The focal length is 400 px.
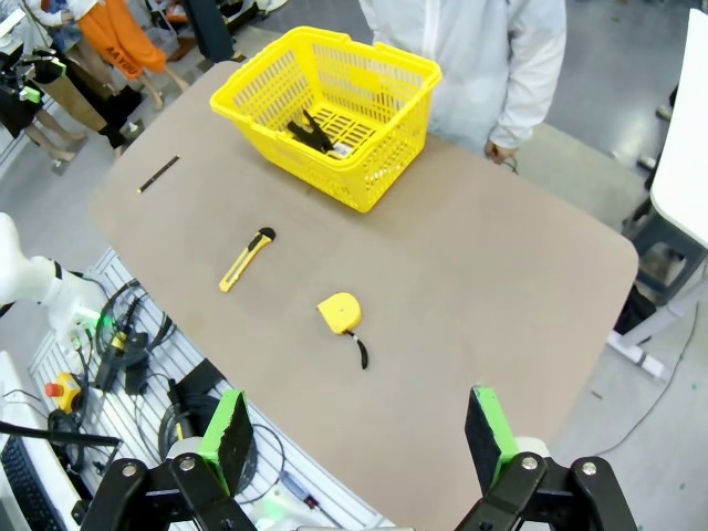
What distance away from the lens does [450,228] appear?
667mm

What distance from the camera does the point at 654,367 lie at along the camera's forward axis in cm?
127.6

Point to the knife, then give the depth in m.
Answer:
(246, 258), 0.717 m

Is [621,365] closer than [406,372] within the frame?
No

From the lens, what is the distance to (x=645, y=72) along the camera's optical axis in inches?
74.97

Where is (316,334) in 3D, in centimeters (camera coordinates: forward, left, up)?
(64.0, 5.9, -9.6)

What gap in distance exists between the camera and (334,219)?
0.722 meters

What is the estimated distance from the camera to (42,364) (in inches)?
36.06

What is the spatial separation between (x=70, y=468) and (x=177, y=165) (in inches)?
32.17

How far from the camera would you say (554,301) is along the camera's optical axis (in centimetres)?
58.2

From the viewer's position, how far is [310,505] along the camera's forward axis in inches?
25.52

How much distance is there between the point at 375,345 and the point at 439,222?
237mm

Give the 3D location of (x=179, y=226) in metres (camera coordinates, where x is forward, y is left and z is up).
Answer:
(0.799, 0.370, 0.104)

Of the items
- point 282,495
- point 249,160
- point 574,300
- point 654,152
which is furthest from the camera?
point 654,152

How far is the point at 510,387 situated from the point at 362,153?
0.398 m

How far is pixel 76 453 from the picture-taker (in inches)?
29.82

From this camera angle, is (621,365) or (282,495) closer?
(282,495)

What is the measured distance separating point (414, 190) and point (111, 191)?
2.544 ft
